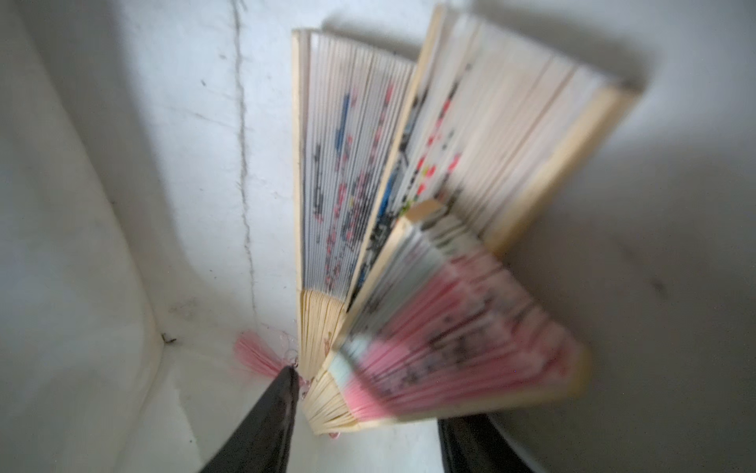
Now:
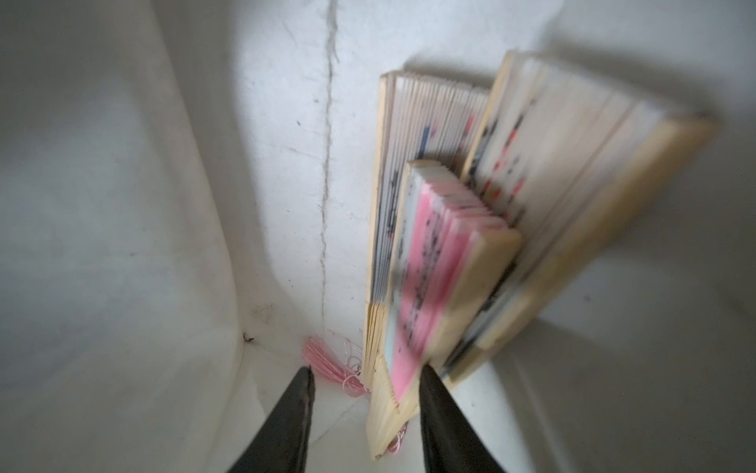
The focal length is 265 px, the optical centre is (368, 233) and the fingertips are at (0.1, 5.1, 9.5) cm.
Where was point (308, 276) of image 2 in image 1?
[233, 264]
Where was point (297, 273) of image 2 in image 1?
[220, 262]
